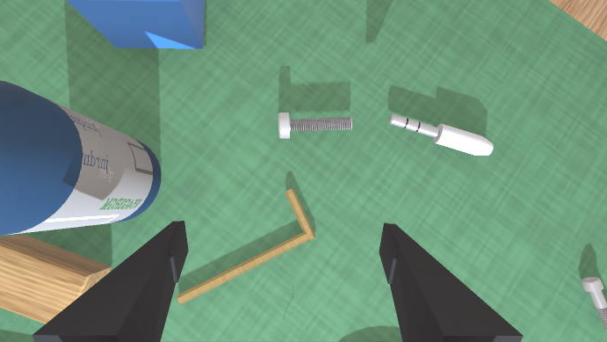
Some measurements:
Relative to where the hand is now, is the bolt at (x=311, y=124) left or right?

Hmm, right.

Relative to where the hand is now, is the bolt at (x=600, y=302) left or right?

Hmm, right.

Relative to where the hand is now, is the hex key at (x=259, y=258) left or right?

Hmm, left.

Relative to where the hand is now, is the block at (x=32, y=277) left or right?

Hmm, left.

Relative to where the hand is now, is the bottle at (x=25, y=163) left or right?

Hmm, left.

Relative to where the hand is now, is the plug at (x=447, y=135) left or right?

Hmm, right.

